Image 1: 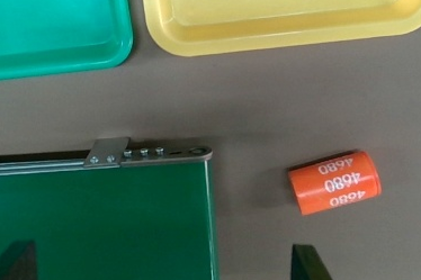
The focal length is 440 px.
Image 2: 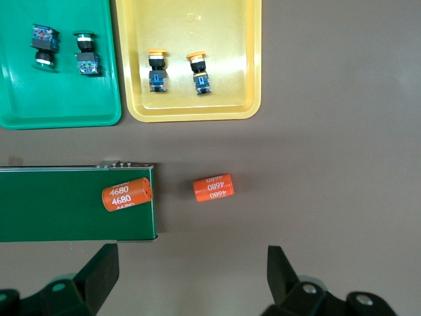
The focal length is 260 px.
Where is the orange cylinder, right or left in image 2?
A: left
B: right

A

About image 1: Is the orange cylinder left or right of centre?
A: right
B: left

A

